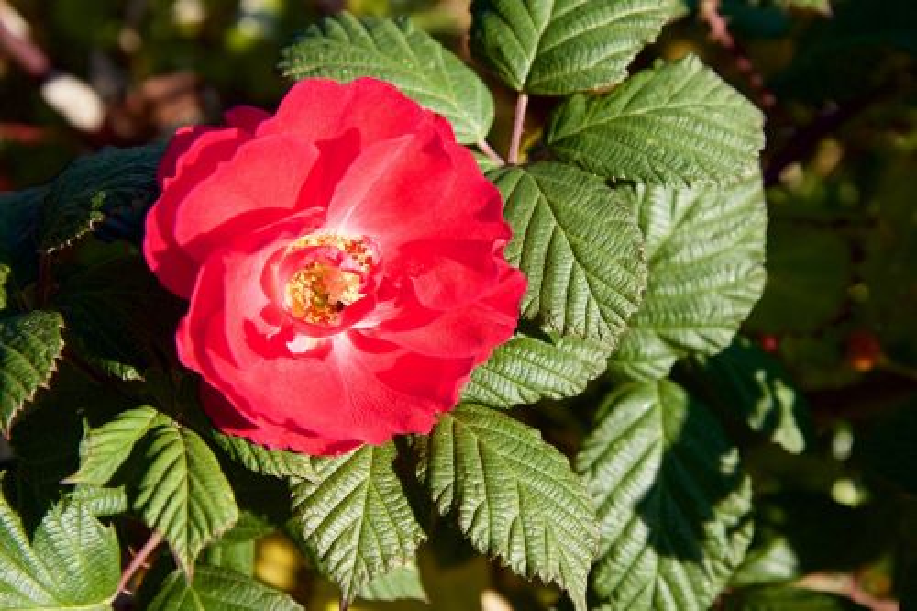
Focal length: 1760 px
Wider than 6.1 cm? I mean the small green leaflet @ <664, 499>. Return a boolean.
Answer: False
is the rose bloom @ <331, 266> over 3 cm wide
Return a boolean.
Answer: True
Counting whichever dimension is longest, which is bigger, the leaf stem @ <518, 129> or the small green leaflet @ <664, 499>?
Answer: small green leaflet
